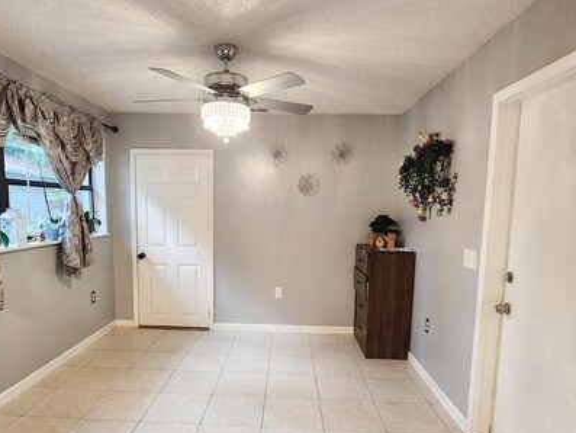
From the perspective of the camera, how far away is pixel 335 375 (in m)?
3.15

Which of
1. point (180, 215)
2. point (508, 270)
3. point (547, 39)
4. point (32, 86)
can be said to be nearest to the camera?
point (547, 39)

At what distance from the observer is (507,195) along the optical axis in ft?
7.37

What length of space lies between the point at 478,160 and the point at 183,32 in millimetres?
1909

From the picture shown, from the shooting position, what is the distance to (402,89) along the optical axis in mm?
3353

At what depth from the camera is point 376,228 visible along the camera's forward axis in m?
3.97

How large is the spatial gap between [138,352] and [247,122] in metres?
2.43

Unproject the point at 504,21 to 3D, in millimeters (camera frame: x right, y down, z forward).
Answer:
(1121, -1005, 2200)

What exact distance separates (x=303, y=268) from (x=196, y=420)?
2.18 meters

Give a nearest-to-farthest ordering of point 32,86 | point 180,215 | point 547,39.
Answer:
point 547,39 < point 32,86 < point 180,215

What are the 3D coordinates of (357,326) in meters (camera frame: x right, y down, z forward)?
(0.72, 1.16, 3.96)

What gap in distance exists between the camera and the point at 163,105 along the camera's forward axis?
3.82 metres

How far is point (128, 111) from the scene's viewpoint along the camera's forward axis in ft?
13.4

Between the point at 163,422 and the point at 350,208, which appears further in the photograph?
the point at 350,208

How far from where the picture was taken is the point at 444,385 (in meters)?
2.71

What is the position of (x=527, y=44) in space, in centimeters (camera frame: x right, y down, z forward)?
(116, -83, 205)

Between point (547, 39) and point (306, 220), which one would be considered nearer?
point (547, 39)

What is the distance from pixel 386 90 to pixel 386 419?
2.56 metres

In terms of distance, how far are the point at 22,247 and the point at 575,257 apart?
3.30 metres

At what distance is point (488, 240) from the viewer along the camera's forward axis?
2.26m

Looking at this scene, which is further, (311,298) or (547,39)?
(311,298)

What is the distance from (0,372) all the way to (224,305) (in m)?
2.21

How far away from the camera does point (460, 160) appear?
107 inches
